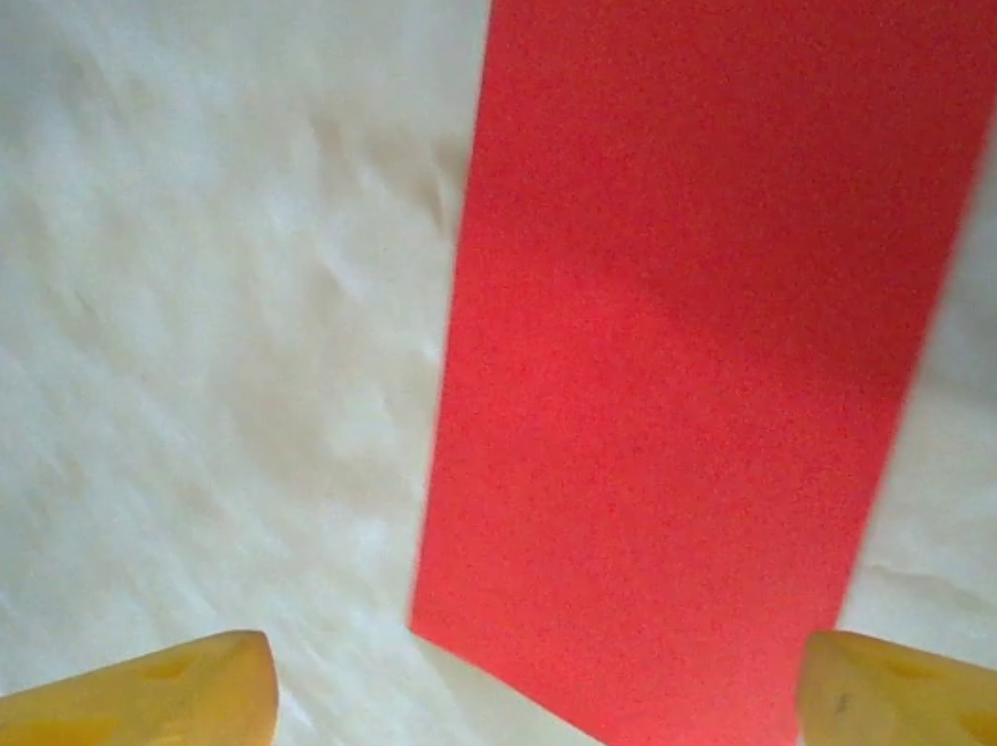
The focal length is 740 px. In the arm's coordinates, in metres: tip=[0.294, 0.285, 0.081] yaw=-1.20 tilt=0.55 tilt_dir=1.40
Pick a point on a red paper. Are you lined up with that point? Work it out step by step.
Red paper: at (735, 117)
Spot straight below the gripper: (694, 504)
Error right in the picture ~ 0.005 m
Error up in the picture ~ 0.076 m
Picture right, in the arm's axes = (cos(yaw), sin(yaw)) = (cos(-1.20), sin(-1.20)) = (0.362, -0.932)
Picture up, in the arm's axes = (-sin(yaw), cos(yaw)) = (0.932, 0.362)
Move = error right * picture right + error up * picture up = 0.005 * (0.362, -0.932) + 0.076 * (0.932, 0.362) = (0.073, 0.023) m
Goal = tip + move = (0.294, 0.285) + (0.073, 0.023) = (0.367, 0.308) m
Distance to move = sqrt(0.073**2 + 0.023**2) = 0.077 m
Lined up (within 0.02 m)? 0.077 >= 0.02, so no
